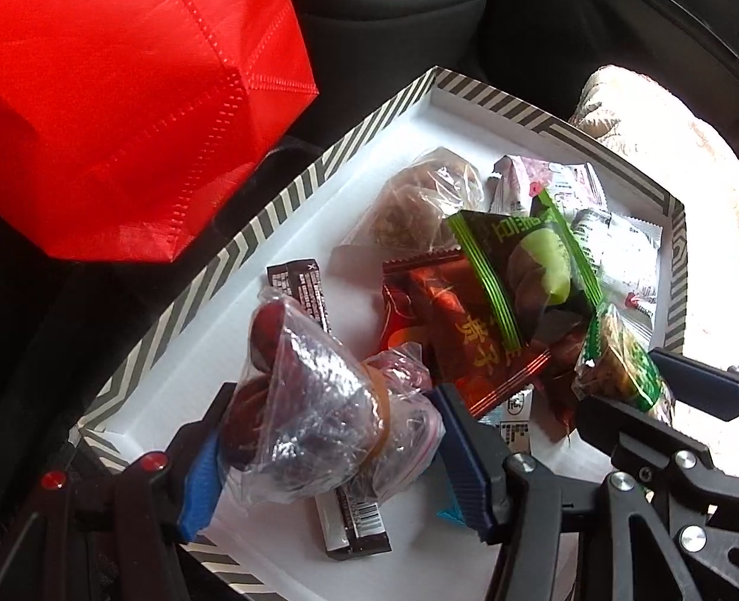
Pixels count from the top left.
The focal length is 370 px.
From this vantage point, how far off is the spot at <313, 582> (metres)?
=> 0.121 m.
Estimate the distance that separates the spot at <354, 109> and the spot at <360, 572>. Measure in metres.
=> 0.285 m.
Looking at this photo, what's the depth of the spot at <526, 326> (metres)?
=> 0.136 m.
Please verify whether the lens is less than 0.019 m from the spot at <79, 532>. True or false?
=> False.
